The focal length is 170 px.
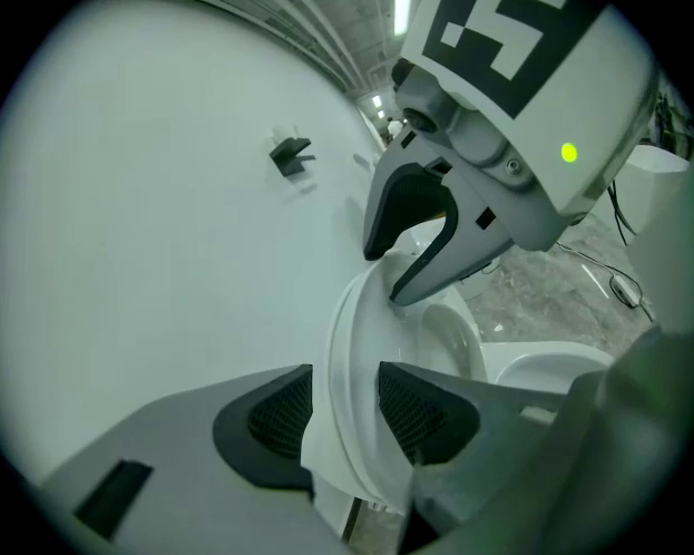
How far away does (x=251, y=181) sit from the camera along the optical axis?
0.405 m

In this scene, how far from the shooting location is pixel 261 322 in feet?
1.150

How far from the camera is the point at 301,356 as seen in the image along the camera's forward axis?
41.7 cm

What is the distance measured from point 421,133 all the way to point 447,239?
6.9cm

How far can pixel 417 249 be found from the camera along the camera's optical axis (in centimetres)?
78.5

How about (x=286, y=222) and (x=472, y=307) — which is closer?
(x=286, y=222)

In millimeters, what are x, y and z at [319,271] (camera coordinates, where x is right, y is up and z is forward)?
(-96, 21, 577)

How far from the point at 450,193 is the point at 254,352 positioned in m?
0.406

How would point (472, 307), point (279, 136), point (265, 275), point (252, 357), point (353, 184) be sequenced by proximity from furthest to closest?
point (353, 184) > point (472, 307) > point (279, 136) > point (265, 275) > point (252, 357)

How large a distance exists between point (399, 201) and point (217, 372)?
38.4 cm

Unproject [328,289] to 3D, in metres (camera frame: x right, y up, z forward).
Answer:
(-0.068, -0.042, 0.595)

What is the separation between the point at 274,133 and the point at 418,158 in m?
0.696

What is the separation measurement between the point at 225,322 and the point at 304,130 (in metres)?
1.000

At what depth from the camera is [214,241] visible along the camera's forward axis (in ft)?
0.973

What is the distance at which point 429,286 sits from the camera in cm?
10.0

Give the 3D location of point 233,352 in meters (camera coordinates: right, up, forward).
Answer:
(-0.224, -0.148, 0.279)

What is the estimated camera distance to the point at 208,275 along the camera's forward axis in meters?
0.275

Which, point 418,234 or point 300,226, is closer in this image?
point 300,226

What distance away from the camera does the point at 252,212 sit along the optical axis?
0.394 m

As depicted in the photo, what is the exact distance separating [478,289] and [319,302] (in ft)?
3.092

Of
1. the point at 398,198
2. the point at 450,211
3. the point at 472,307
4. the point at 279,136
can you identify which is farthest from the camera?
the point at 472,307

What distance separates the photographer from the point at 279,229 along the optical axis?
0.463 metres

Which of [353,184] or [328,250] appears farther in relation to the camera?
[353,184]
